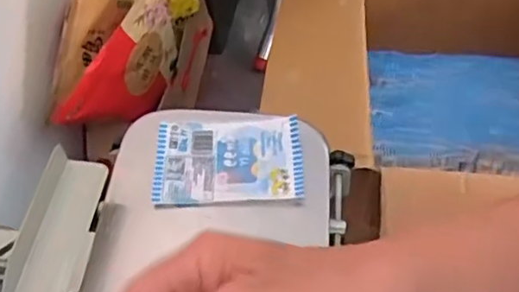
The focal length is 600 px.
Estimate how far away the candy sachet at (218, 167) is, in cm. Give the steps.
Edges: (154, 165), (303, 158)
Actual size: about 10.8 cm
Size in pixels = sqrt((303 - 154)^2 + (165 - 158)^2) = 149 px
Distance from the camera = focal length * actual size / size in pixels = 600 * 10.8 / 149 = 43.5 cm
